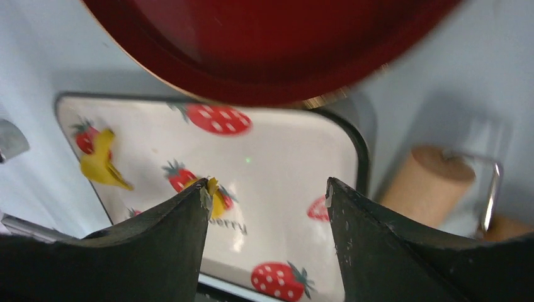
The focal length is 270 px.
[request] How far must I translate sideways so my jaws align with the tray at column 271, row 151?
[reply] Right by 0.3 centimetres
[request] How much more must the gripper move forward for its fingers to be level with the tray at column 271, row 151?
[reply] About 7.3 centimetres
